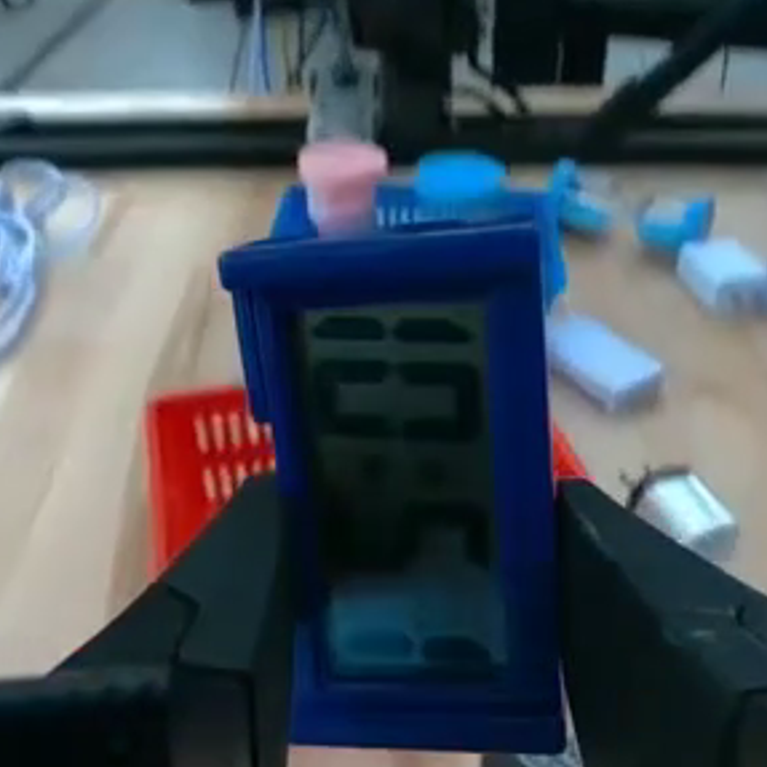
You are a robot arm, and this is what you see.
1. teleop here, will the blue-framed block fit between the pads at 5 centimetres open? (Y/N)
Y.
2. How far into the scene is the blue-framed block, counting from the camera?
9.6 centimetres.
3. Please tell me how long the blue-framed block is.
5.7 centimetres.
